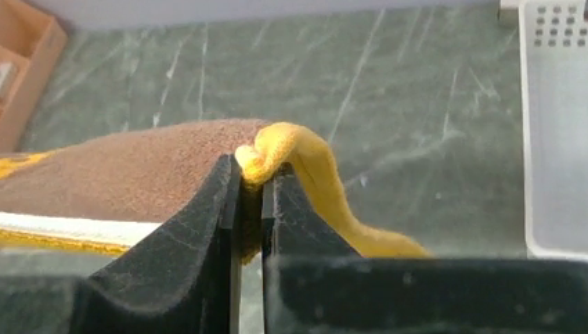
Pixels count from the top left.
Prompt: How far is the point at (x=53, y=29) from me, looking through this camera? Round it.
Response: 83 centimetres

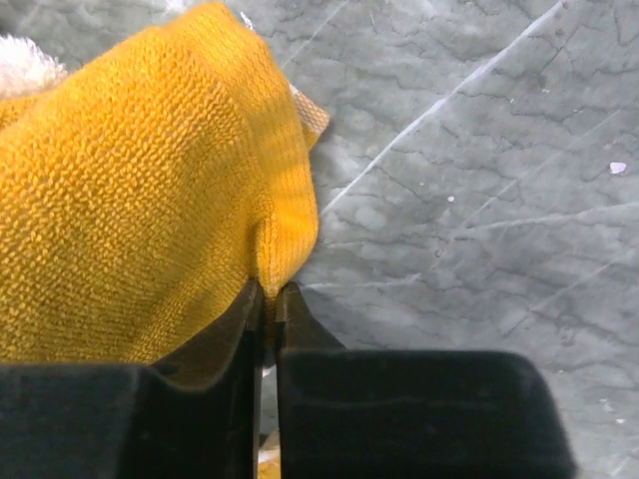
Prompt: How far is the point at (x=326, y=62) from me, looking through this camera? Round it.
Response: 13 centimetres

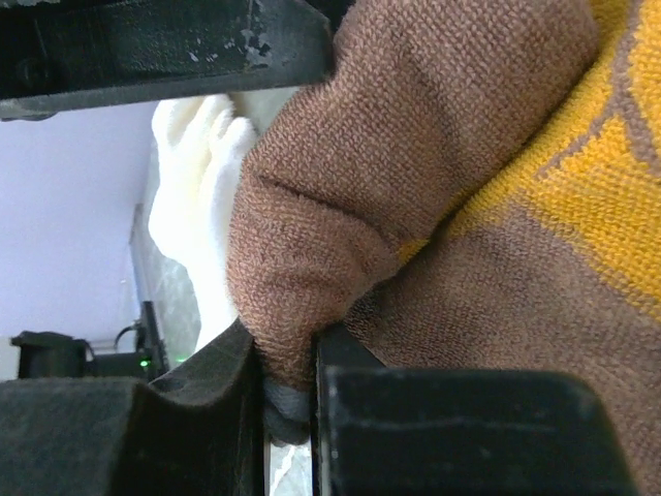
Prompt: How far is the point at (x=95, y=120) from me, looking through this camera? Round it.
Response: 58 centimetres

